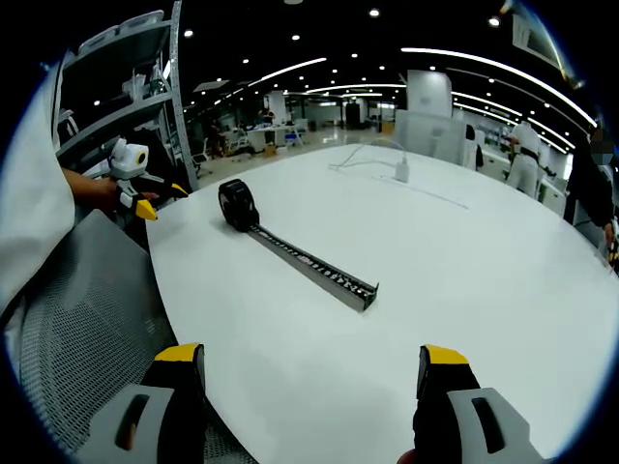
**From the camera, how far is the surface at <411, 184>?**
About 0.445 meters.

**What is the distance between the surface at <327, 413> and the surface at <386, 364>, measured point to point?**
About 0.064 meters.

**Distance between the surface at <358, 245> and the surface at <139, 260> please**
About 0.403 meters.

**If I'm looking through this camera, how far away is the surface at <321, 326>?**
About 0.185 meters.

